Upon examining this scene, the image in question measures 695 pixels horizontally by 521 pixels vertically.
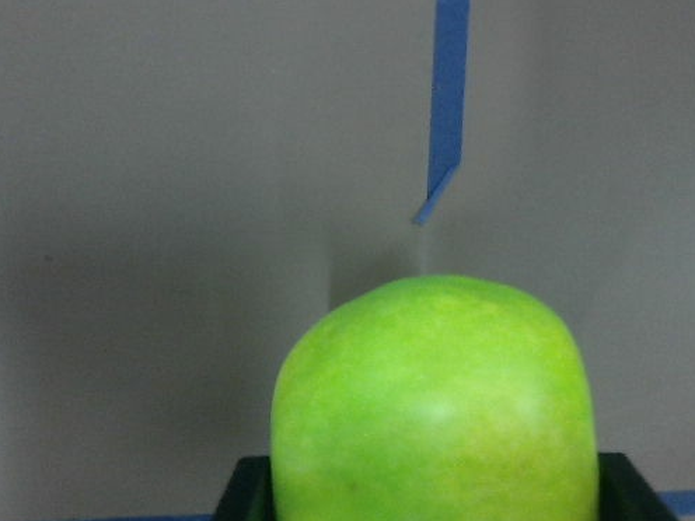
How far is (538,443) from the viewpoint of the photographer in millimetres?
131

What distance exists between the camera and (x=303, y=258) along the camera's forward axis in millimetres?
197

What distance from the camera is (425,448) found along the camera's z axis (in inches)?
5.11

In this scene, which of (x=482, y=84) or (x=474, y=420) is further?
(x=482, y=84)

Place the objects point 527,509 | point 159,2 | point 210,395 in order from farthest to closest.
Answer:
point 210,395, point 159,2, point 527,509

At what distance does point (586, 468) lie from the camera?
13.8cm

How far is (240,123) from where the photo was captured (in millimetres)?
188

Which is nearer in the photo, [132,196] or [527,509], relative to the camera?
[527,509]

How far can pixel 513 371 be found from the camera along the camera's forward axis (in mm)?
136

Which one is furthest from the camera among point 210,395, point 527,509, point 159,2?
point 210,395

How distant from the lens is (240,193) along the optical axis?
0.630 ft

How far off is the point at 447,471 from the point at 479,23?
12.6cm

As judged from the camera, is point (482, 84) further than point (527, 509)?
Yes

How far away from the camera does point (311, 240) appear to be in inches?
7.72

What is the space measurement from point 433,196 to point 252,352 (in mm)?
73

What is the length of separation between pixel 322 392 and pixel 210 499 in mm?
94

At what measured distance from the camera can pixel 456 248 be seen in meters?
0.199

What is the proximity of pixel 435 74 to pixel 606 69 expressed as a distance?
0.052 m

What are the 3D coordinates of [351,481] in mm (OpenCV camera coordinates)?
(1, 45, 133)

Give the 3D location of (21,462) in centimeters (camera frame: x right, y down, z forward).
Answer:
(-9.9, 6.2, 20.5)

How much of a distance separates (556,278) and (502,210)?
0.029 meters

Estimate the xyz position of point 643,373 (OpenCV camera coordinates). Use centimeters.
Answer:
(9.8, 3.8, 21.2)

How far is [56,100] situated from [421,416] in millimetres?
133
